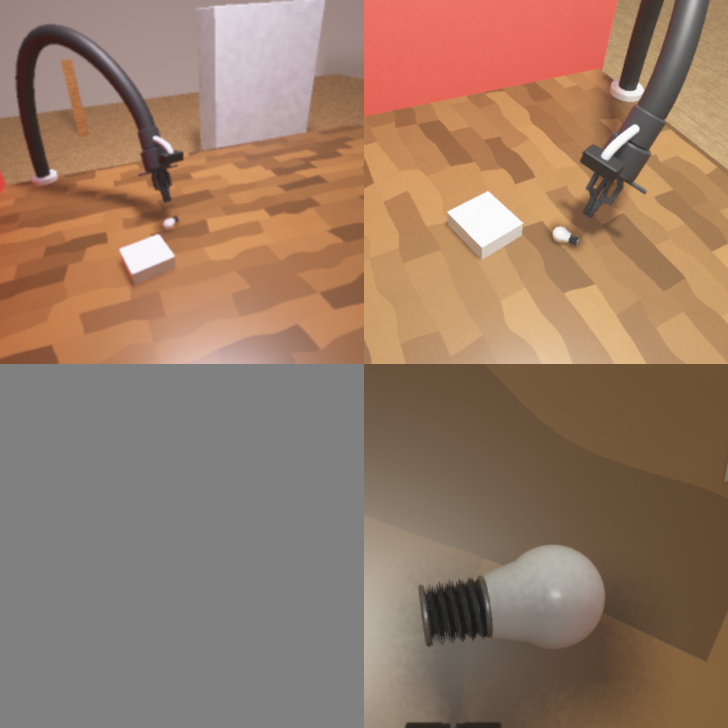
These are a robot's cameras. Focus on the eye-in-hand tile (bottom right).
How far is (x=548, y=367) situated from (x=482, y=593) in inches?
3.04

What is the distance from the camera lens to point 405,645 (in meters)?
0.173

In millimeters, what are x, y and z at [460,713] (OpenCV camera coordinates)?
(-24, 47, 173)

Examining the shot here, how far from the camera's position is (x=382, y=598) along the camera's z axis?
0.173 m

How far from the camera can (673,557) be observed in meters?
0.193

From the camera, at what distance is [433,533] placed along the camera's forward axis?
0.587ft

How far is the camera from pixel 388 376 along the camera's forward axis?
183mm

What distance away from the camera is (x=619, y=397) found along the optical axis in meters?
0.197

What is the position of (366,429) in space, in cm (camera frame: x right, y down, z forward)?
(-5.2, -3.4, 17.9)

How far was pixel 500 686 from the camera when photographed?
0.580ft

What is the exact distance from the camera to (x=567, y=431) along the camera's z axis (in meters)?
0.192

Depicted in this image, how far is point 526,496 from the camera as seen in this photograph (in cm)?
18.6

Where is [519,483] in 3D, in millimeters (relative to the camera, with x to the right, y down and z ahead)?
(-8, -18, 186)
